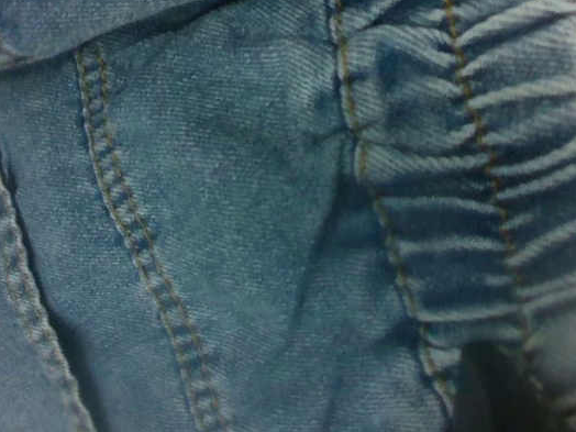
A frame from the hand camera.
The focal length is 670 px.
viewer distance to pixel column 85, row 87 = 15.5 cm.
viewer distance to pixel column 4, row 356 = 18.6 cm.
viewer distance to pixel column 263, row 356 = 14.4 cm.
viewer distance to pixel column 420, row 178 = 12.0 cm.
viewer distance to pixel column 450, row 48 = 11.4 cm.
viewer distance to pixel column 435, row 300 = 12.6 cm.
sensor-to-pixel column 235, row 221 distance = 14.1 cm.
